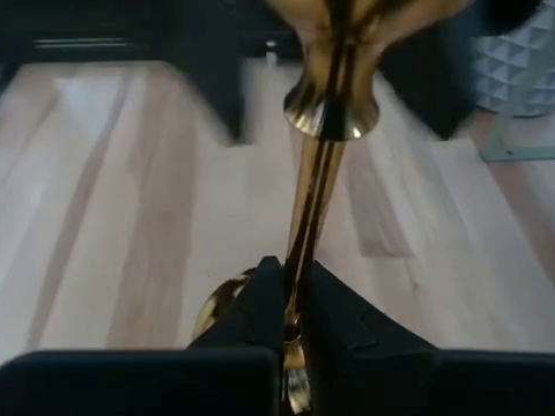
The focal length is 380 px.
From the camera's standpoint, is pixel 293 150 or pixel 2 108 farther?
pixel 2 108

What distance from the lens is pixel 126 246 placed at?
281mm

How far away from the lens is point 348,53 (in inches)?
2.33

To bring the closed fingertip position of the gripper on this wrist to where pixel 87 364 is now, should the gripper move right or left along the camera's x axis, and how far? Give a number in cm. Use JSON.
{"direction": "left", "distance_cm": 2.2}

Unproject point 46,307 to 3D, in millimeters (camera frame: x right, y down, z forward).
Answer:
(-159, 69, 247)

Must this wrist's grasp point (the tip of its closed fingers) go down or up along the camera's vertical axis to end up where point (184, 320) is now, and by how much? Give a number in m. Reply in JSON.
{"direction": "down", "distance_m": 0.056}

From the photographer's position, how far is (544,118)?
1.282 ft

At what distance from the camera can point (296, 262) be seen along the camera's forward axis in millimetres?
88

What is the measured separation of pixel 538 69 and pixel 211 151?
0.887 feet

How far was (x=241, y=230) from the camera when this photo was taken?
0.295 meters

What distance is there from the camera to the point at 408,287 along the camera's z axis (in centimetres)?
26.9

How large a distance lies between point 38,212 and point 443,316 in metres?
0.319

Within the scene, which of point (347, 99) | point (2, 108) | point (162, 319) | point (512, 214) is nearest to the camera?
point (347, 99)

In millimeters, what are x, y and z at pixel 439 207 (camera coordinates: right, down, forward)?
(133, -1, 315)

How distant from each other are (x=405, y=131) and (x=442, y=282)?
164 mm

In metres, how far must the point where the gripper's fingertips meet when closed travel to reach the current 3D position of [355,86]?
0.061

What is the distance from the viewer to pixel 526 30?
12.95 inches

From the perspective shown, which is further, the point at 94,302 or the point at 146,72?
the point at 146,72

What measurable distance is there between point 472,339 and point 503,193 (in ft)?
0.465

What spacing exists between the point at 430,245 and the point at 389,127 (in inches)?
5.45

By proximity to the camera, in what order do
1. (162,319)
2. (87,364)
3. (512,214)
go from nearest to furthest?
(87,364) → (162,319) → (512,214)

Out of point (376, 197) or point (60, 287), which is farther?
point (376, 197)

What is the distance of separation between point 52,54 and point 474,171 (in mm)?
482

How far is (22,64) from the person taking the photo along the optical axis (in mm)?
437

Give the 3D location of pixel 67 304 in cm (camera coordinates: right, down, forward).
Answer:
(-14.5, 6.7, 25.0)

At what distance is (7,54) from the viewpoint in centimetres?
41.1

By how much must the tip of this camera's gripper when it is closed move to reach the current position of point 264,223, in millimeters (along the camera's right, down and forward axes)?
(-15, -7, 190)
